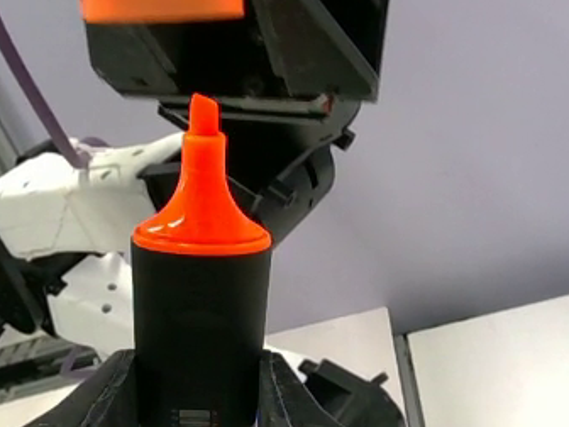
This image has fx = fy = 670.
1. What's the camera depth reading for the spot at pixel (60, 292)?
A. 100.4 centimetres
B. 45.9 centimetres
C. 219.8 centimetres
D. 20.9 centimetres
B. 45.9 centimetres
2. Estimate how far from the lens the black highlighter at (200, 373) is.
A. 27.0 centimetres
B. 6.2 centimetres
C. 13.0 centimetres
C. 13.0 centimetres
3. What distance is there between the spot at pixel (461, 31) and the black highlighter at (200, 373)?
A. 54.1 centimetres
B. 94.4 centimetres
A. 54.1 centimetres
